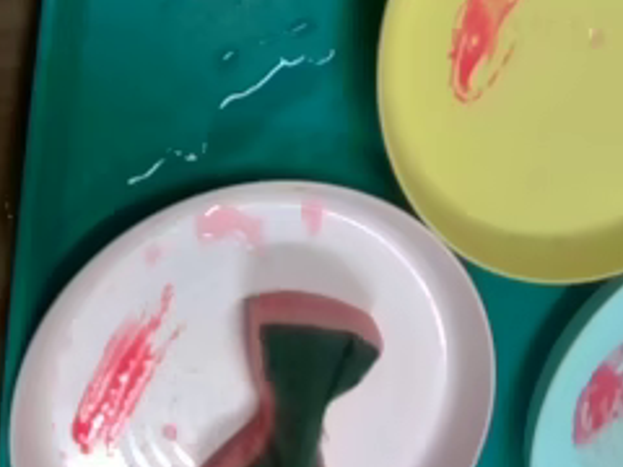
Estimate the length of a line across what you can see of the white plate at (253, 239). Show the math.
Actual span ≈ 18.7 cm
Edge pixels: (14, 406), (491, 406)
Apparent span = 491 - 14 = 477 px
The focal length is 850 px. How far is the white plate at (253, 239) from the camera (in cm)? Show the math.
Depth = focal length × actual span / apparent span = 850 × 18.7 / 477 = 33.3 cm
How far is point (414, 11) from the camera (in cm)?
29.7
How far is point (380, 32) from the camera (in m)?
0.286
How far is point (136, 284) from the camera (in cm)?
30.8
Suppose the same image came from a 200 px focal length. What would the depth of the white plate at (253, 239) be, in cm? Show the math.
Depth = focal length × actual span / apparent span = 200 × 18.7 / 477 = 7.8 cm
